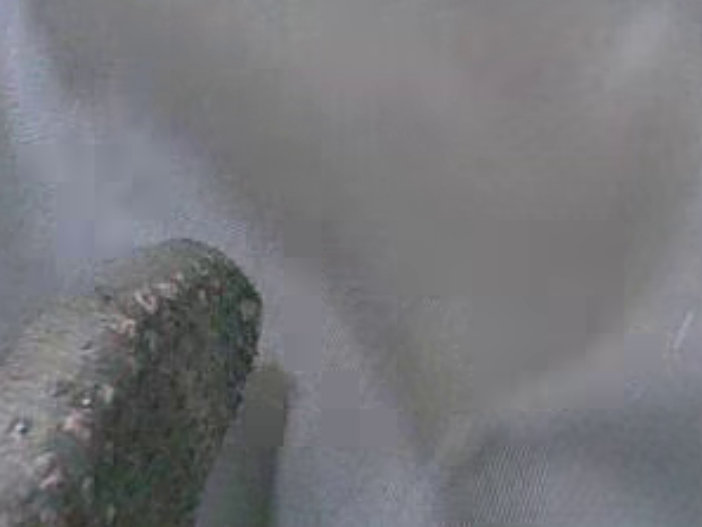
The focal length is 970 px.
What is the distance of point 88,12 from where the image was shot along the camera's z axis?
7.41 inches

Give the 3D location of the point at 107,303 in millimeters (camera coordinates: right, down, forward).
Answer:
(-19, 3, 79)

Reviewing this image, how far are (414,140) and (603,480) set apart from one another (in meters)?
0.067

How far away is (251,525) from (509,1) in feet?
0.379

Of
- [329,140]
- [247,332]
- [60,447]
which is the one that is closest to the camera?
[60,447]

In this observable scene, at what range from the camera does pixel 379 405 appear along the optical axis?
133 mm

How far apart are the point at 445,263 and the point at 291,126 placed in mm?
39

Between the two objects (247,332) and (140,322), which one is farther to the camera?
(247,332)

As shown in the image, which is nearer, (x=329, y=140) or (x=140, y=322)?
(x=140, y=322)

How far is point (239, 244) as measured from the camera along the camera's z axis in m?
0.152

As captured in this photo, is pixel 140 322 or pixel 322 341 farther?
pixel 322 341

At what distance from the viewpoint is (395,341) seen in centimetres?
13.9

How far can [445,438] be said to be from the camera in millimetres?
130

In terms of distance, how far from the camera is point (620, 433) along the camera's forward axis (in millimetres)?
129

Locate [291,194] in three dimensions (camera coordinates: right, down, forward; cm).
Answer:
(-0.9, -1.1, 15.7)

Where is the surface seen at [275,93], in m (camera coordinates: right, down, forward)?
(-0.013, -0.031, 0.173)

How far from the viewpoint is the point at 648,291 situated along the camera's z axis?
144 millimetres

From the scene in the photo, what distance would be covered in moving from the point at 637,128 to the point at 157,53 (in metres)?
0.089

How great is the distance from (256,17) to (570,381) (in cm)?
9.7

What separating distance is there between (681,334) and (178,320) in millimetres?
84

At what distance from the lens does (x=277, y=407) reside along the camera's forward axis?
0.134 metres

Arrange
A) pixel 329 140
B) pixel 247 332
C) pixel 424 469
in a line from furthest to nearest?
1. pixel 329 140
2. pixel 424 469
3. pixel 247 332

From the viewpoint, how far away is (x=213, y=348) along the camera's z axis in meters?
0.090
